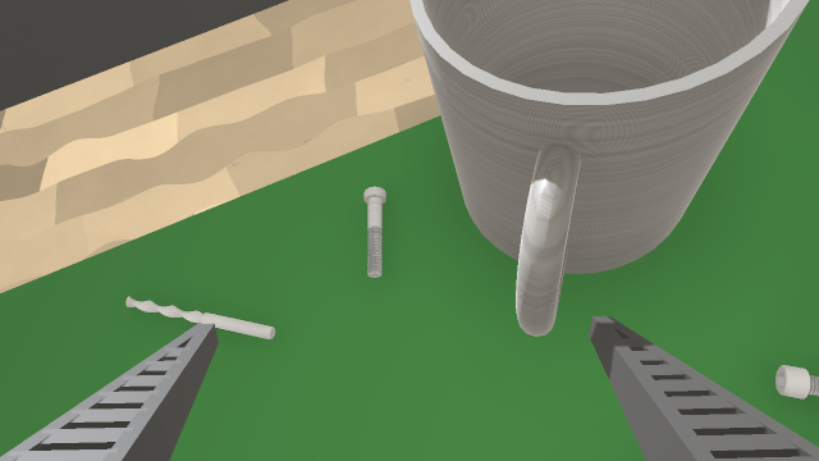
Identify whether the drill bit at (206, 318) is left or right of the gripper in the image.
left
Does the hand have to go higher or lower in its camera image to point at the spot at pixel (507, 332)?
down
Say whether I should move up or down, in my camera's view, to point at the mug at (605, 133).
up
